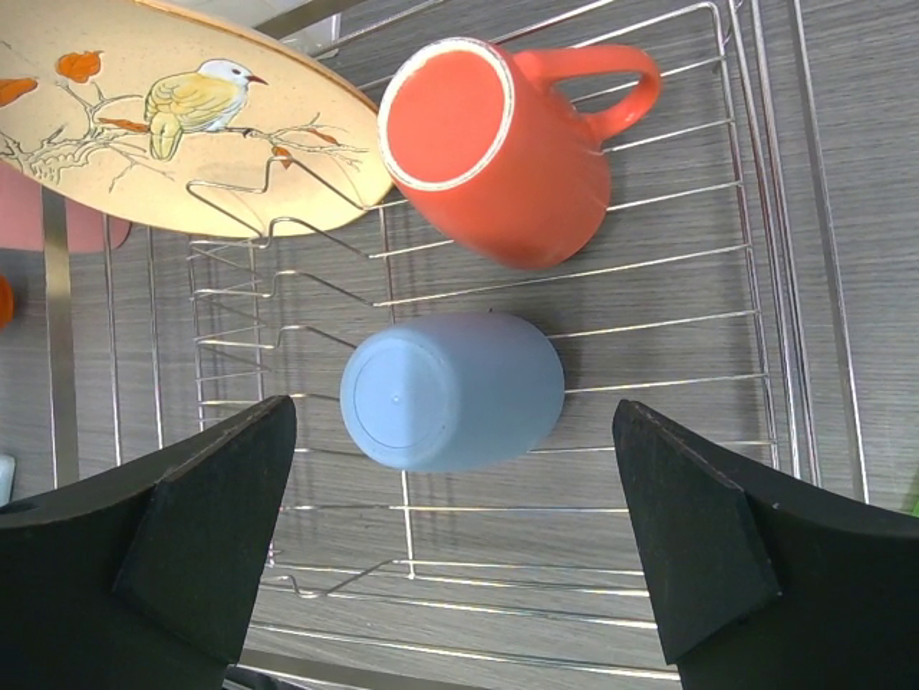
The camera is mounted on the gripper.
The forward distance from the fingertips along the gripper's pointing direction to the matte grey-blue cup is 32 millimetres.
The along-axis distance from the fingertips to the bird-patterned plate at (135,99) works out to 173 millimetres.
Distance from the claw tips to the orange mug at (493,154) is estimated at 96 millimetres.
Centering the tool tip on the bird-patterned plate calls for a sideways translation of 151 millimetres to the left.
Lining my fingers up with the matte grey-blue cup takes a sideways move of 3 millimetres to the left.
